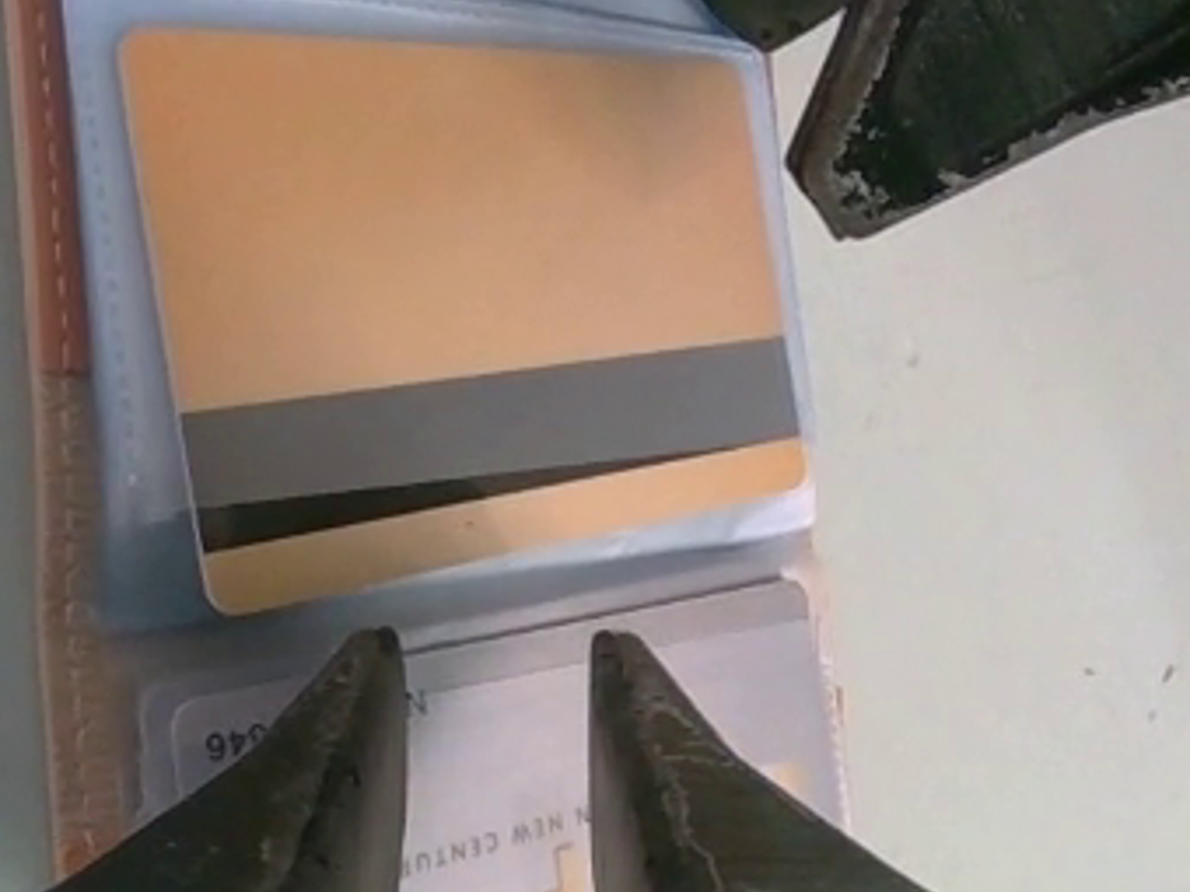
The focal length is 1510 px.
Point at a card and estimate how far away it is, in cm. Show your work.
Position in the image: (463, 274)
Edge pixels: (425, 42), (510, 550)
Size in the image = √((510 − 425)² + (550 − 42)²) = 515 px
Actual size ≈ 5.4 cm
Depth = focal length × actual size / size in the image = 1510 × 5.4 / 515 = 15.8 cm
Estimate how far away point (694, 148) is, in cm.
17.9
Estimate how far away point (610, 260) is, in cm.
17.0
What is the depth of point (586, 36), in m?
0.170
